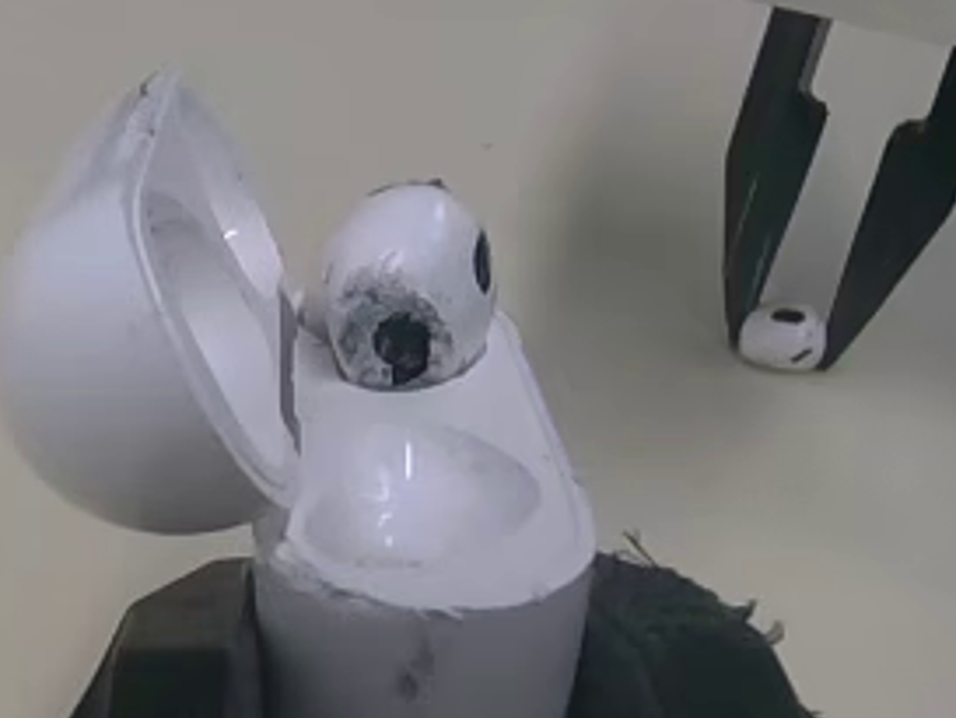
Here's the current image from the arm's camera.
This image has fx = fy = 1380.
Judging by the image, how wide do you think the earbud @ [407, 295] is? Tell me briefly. Approximately 0.011 metres.
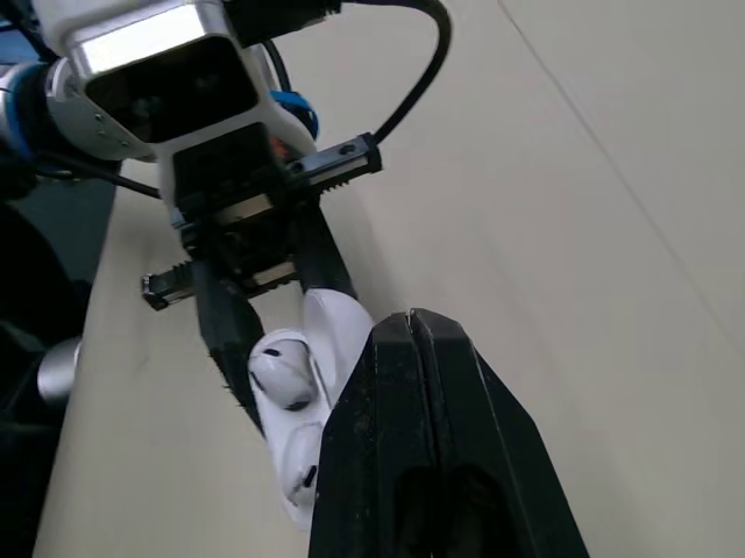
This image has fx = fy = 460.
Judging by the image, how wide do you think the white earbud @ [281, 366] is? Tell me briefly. Approximately 0.013 metres.
